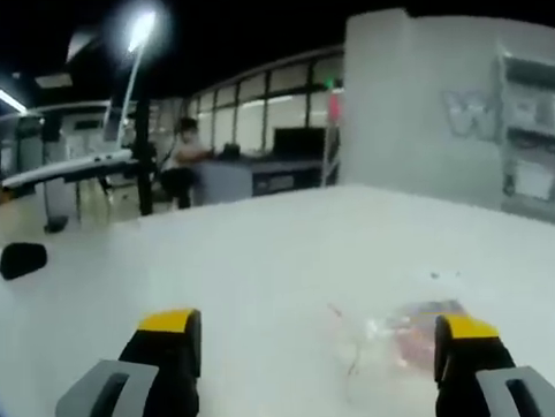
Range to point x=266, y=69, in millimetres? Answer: Close to 3817 mm.
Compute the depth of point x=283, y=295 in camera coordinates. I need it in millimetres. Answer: 230 mm, roughly.
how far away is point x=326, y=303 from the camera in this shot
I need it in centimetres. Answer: About 21.5 cm from the camera.
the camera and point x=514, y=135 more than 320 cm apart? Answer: Nope
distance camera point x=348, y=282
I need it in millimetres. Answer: Depth: 250 mm.
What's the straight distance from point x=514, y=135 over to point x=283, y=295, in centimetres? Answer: Just about 241.6 cm.
